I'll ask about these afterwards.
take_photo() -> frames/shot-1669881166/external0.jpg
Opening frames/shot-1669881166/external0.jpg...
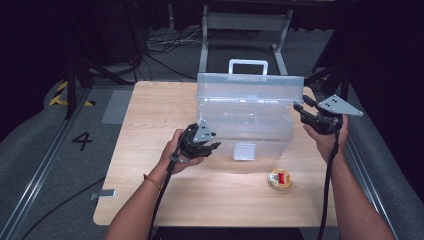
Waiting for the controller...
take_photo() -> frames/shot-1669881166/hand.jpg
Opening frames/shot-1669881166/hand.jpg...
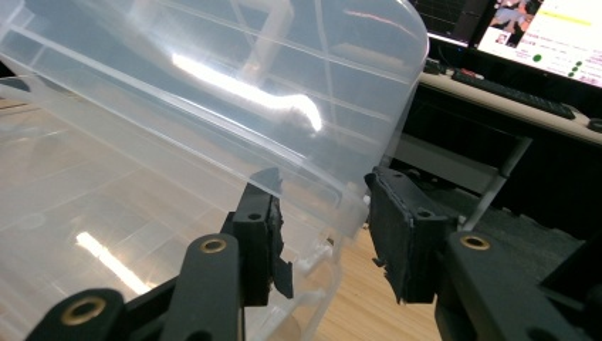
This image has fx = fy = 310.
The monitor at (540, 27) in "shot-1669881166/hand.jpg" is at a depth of 4 feet.
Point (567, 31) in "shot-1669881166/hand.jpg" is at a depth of 4 feet.
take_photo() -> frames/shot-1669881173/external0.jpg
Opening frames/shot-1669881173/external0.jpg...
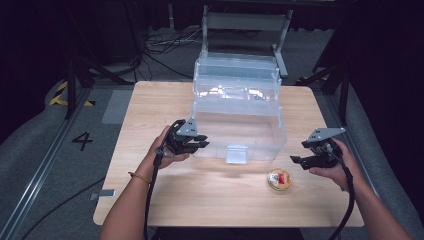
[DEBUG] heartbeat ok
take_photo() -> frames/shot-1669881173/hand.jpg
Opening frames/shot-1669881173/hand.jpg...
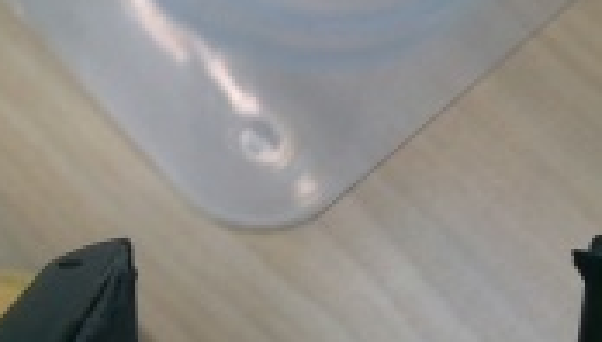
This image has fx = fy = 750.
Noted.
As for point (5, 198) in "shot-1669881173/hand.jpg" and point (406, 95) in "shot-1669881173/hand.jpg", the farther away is point (406, 95) in "shot-1669881173/hand.jpg".
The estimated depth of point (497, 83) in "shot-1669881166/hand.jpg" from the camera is 5 feet.
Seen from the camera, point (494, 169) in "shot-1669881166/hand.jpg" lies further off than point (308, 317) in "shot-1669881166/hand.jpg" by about 4 feet.
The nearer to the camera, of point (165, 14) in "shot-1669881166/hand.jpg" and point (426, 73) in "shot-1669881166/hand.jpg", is point (165, 14) in "shot-1669881166/hand.jpg".
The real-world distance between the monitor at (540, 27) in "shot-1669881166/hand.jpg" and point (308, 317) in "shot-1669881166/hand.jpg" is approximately 5 feet.
